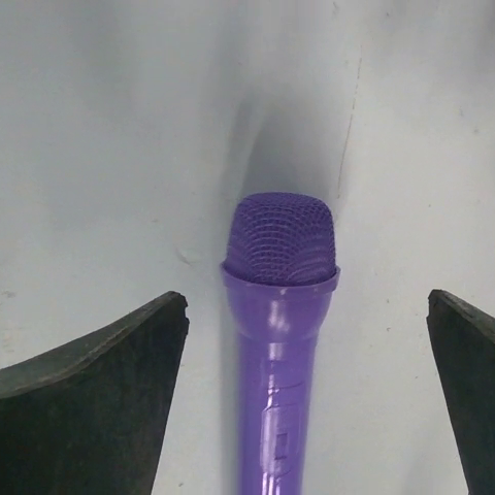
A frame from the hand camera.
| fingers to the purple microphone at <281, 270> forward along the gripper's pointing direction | 2 centimetres |
